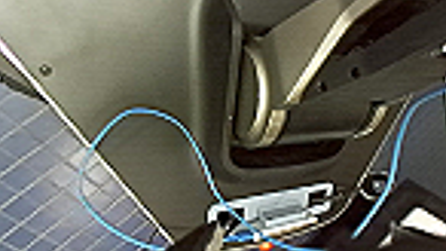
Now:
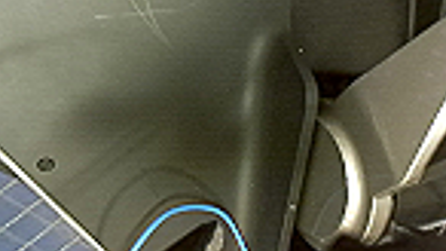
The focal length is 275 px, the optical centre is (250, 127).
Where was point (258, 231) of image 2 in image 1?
[204, 138]
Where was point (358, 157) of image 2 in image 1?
[265, 67]
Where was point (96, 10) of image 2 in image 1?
out of view
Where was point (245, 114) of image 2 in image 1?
[192, 46]
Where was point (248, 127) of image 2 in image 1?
[195, 56]
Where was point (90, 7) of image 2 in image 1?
out of view
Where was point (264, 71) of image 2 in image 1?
[205, 13]
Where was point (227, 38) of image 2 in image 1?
out of view
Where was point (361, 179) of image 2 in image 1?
[266, 81]
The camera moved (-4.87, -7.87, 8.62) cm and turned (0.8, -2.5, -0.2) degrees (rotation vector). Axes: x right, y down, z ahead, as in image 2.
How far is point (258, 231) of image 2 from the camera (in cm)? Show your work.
In image 1: (204, 138)
Lens distortion: small
With the camera's turn undone = (204, 138) rotated by (-0.8, 2.5, 0.2) degrees = (216, 142)
Parallax in y = 142 - 231 = -89 px
Pixels from centre = 142 - 127 = 15 px
Depth = (focal length × move down - pixels from centre × move ahead) / parallax = (275 × (-7.87) - 15 × 8.62) / (-89) = (-2164.25 - 129.3) / (-89) = -2293.55 / (-89) = 25.8 cm
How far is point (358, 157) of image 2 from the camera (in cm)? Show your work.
In image 1: (265, 67)
Lens distortion: small
With the camera's turn undone = (265, 67) rotated by (-0.8, 2.5, 0.2) degrees = (277, 71)
Parallax in y = 71 - 157 = -86 px
Pixels from centre = 71 - 127 = -56 px
Depth = (focal length × move down - pixels from centre × move ahead) / parallax = (275 × (-7.87) - (-56) × 8.62) / (-86) = (-2164.25 - (-482.72)) / (-86) = -1681.53 / (-86) = 19.6 cm
